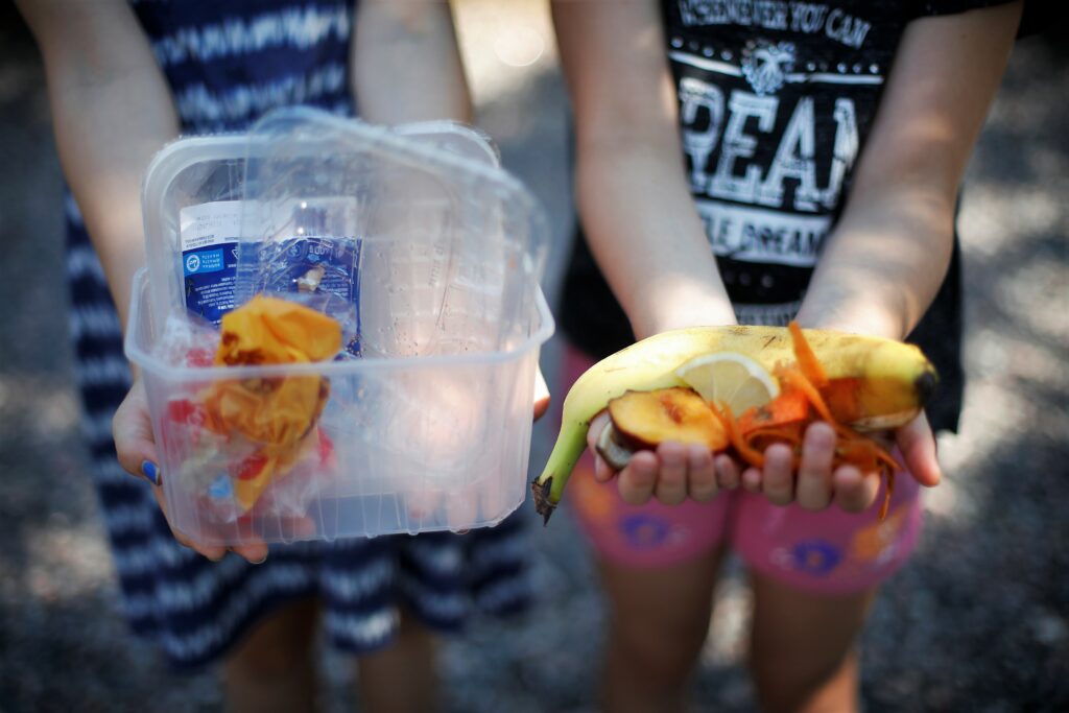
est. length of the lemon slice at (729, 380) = 4.9 cm.
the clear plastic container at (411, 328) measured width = 19.5 cm.
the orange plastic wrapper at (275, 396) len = 9.2 cm.
